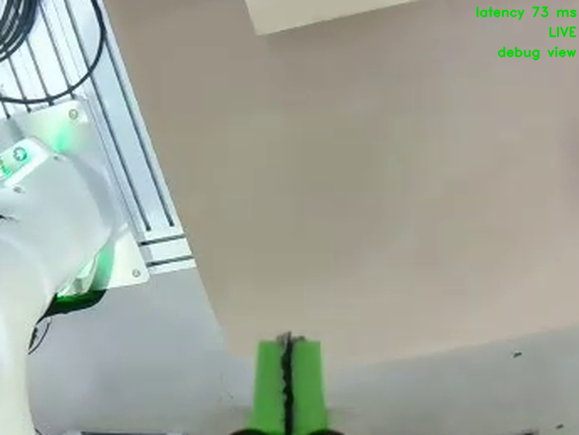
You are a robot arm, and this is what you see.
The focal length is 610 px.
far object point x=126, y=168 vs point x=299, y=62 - point x=126, y=168
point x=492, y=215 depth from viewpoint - 50.6 cm
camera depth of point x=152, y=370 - 185.8 cm
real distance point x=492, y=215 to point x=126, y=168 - 39.2 cm
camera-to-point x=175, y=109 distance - 48.1 cm
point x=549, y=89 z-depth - 44.9 cm
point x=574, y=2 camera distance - 41.4 cm
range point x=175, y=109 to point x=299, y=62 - 10.8 cm
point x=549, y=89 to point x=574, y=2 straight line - 7.3 cm
